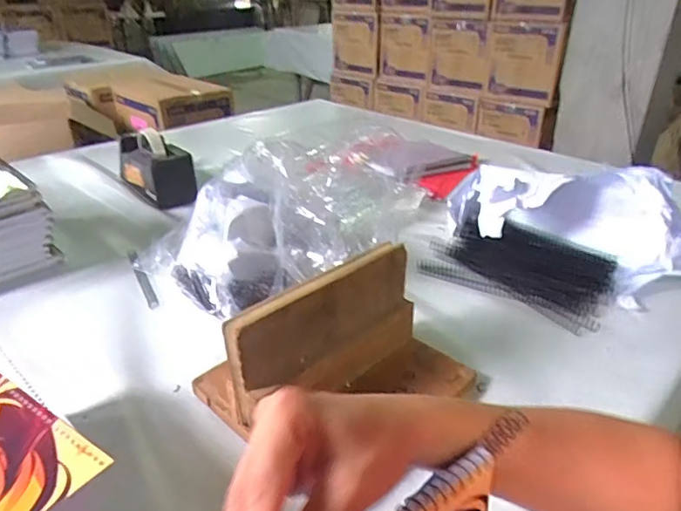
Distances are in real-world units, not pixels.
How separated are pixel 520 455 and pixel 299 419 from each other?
5.32 inches

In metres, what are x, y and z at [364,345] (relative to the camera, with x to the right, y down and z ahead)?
(0.024, 0.090, 0.504)

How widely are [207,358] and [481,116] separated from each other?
177.2 cm

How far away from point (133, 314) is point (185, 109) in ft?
4.223

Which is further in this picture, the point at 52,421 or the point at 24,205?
the point at 24,205

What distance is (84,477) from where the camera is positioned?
0.314m

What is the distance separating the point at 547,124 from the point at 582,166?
0.705 meters

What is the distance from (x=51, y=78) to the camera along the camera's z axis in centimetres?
195.7

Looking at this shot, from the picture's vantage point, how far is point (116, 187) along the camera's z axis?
0.949m

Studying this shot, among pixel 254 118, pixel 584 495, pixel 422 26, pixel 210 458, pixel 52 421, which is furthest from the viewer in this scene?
pixel 422 26

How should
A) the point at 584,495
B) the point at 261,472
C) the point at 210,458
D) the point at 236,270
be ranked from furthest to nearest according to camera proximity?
the point at 236,270
the point at 210,458
the point at 584,495
the point at 261,472

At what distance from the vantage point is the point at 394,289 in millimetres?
526

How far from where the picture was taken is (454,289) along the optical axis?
0.675m

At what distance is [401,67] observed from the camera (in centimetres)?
212.4

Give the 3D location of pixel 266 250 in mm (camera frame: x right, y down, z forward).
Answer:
(-86, -5, 586)

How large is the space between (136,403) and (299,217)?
247 mm

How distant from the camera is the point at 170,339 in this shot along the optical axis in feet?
1.901

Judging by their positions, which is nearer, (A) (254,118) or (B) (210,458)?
(B) (210,458)

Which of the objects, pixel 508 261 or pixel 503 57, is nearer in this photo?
pixel 508 261

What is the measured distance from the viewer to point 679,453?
0.314 metres

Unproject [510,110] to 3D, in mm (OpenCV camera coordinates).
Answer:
(650, -555, 1939)

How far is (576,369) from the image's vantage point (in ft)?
1.772

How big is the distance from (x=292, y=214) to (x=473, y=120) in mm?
1707
